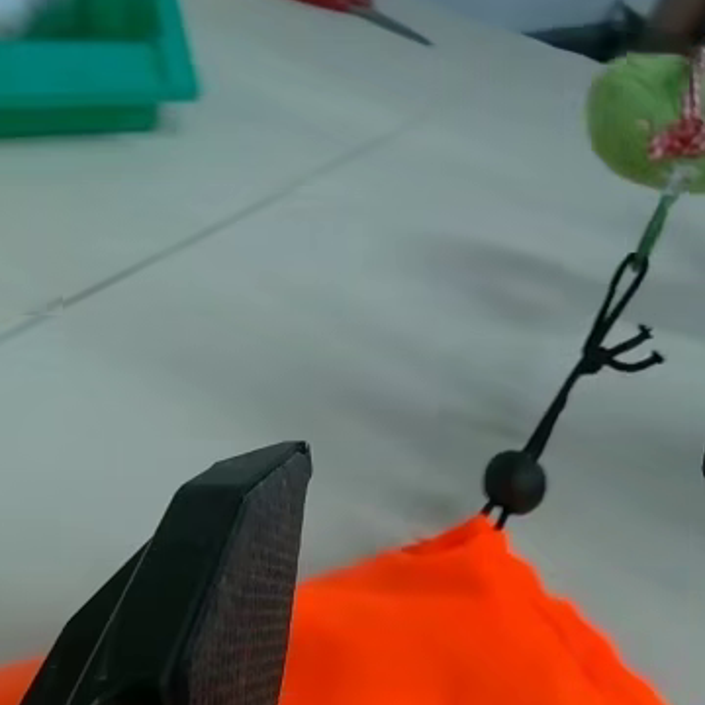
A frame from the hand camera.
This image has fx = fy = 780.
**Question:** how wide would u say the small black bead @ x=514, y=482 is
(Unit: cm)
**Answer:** 1.5

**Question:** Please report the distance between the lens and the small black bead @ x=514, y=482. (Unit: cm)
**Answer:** 18.7

